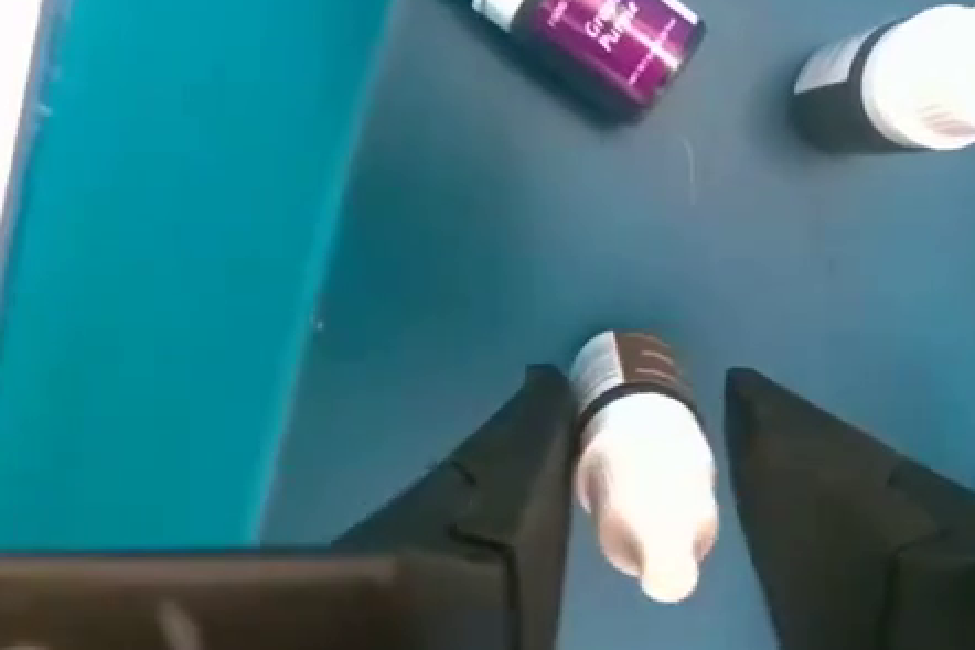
### Pushing the white cap located at x=645, y=474 leftward: does that bring it nearer the image centre?
yes

### Sorting detections by x descending, would the white cap located at x=645, y=474 come after or before an object sitting exactly at the image centre?
before

### Sliding a ruler held flat across the picture from its top edge downward, which of the white cap located at x=645, y=474 or the bottle located at x=601, y=23 does the ruler reach first?
the bottle

